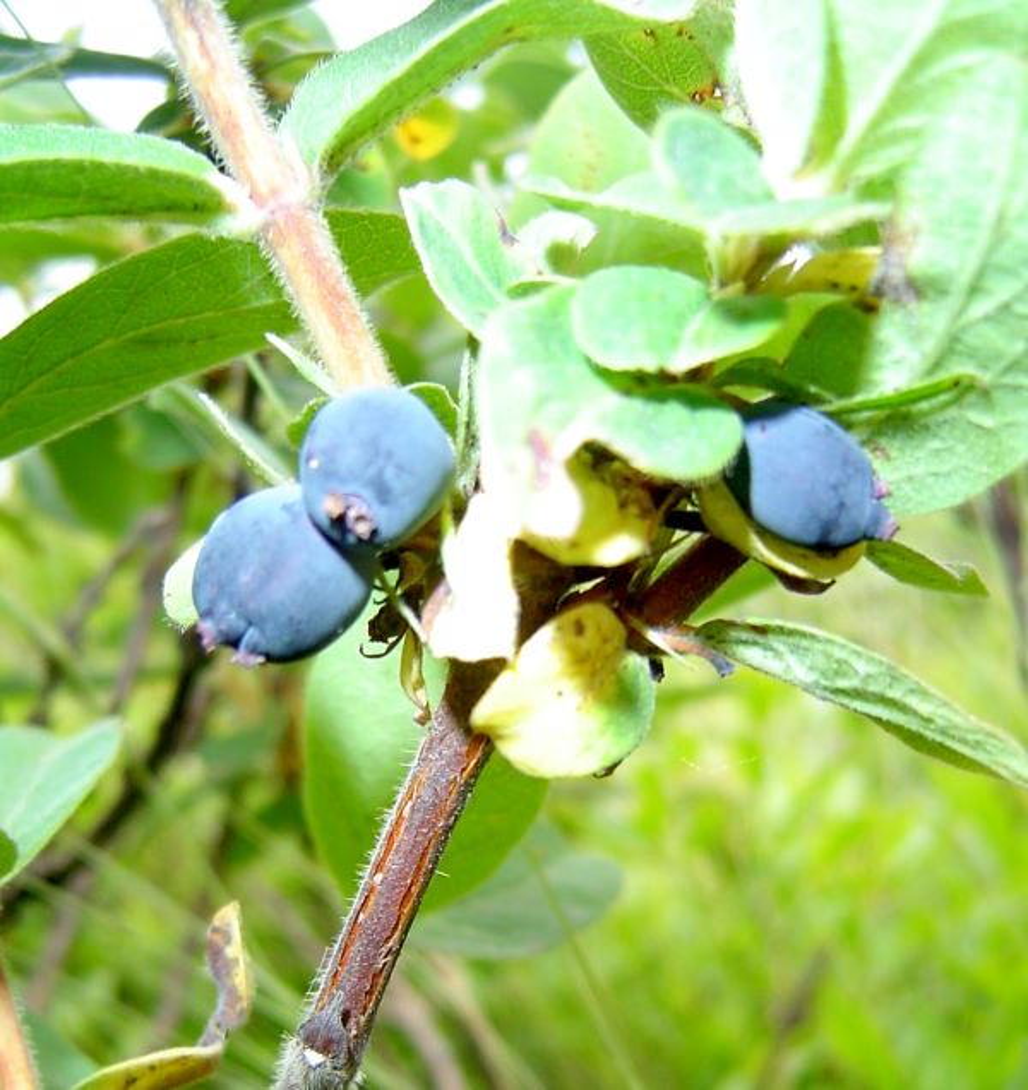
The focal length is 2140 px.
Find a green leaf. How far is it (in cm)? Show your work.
Location: (696, 221)
Opposite edges: (521, 184), (878, 218)
Size in pixels = sqrt((878 - 521)^2 + (218 - 184)^2) = 359 px
True size ≈ 2.1 cm
Distance = focal length * true size / size in pixels = 2140 * 2.1 / 359 = 12.5 cm
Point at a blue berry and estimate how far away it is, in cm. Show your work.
Location: (274, 581)
Opposite edges: (203, 545), (355, 619)
Size in pixels = sqrt((355 - 203)^2 + (619 - 545)^2) = 169 px
True size ≈ 1.0 cm
Distance = focal length * true size / size in pixels = 2140 * 1.0 / 169 = 12.7 cm
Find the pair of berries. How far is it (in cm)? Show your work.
Location: (322, 528)
Opposite edges: (209, 648), (425, 408)
Size in pixels = sqrt((425 - 209)^2 + (648 - 408)^2) = 323 px
True size ≈ 2.0 cm
Distance = focal length * true size / size in pixels = 2140 * 2.0 / 323 = 13.3 cm
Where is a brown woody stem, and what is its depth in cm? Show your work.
Location: (430, 835)
Opposite edges: (276, 1087), (698, 542)
Size in pixels = sqrt((698 - 276)^2 + (1087 - 542)^2) = 689 px
True size ≈ 4.5 cm
Distance = focal length * true size / size in pixels = 2140 * 4.5 / 689 = 14.0 cm
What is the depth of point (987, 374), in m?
0.138
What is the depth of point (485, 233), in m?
0.140
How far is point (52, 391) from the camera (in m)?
0.168
